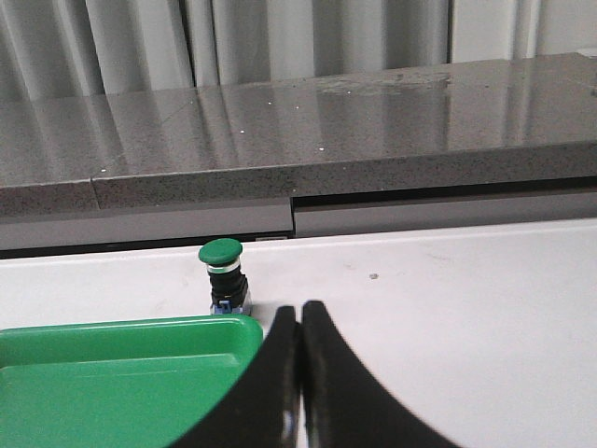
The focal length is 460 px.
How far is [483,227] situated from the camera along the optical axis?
1.788ft

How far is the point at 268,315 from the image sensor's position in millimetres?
433

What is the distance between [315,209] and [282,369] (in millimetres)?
474

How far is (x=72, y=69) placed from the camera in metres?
1.158

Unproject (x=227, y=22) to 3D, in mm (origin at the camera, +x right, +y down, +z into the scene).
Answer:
(-162, -412, 991)

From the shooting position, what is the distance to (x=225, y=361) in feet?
1.266

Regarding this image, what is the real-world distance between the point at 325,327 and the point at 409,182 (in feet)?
1.453

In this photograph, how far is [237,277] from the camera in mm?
408

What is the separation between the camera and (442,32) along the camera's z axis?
3.434 ft

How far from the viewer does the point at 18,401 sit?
36.8 cm

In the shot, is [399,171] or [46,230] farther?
[46,230]

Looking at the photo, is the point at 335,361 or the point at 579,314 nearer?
the point at 335,361

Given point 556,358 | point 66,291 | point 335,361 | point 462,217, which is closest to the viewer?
point 335,361

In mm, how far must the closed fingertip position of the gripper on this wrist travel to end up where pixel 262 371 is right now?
36

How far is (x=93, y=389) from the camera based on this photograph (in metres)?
0.374

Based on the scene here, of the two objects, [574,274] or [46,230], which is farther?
[46,230]

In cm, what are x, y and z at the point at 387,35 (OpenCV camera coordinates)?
(19.7, -41.2, 105.7)

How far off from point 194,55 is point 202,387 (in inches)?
33.89

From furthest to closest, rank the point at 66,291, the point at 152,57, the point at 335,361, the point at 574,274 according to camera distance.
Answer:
the point at 152,57 > the point at 66,291 > the point at 574,274 > the point at 335,361

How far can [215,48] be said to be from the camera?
103.6 cm

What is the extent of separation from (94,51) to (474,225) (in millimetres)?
1013

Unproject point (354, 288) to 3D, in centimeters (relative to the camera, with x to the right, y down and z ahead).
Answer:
(5.3, 7.5, 46.0)

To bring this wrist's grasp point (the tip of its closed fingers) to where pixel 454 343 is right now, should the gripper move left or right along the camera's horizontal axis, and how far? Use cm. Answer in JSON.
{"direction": "right", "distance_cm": 12.4}

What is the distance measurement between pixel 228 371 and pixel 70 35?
1.030m

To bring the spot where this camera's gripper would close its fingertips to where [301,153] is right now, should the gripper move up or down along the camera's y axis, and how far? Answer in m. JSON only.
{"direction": "up", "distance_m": 0.106}

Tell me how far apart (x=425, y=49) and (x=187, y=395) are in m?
0.964

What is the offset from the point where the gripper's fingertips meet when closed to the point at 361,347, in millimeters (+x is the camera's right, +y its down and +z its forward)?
(49, 79, 265)
